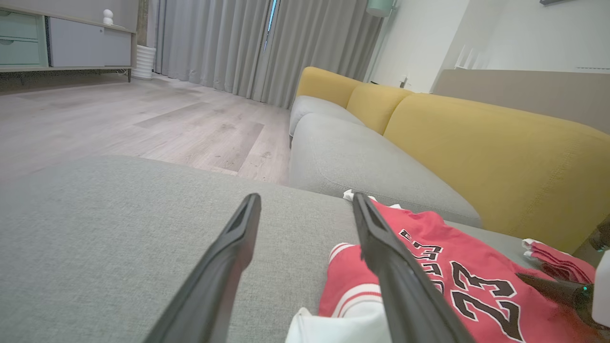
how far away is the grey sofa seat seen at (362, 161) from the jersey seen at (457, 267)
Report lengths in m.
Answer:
0.481
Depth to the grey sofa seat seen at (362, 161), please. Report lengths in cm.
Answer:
74.4
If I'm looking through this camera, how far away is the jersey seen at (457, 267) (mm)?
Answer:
297
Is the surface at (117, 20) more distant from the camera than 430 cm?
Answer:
nope
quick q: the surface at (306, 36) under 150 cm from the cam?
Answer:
nope
